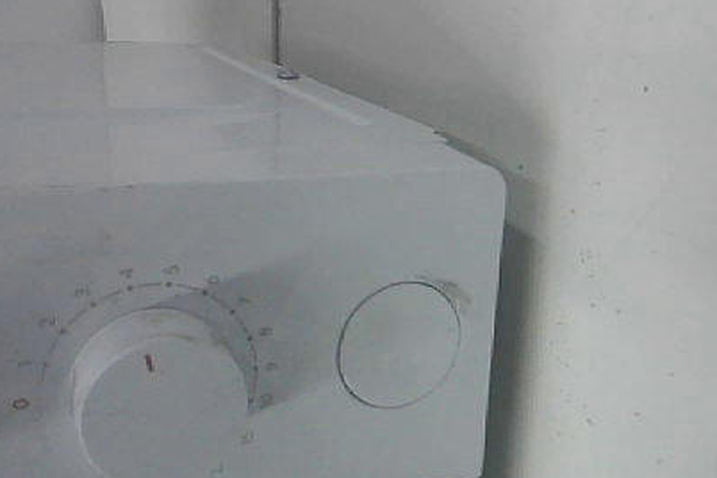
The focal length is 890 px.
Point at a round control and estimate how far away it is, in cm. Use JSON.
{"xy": [398, 345], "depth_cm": 23.1}
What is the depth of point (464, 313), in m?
0.236
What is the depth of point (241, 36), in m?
0.479
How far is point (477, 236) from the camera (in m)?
0.230
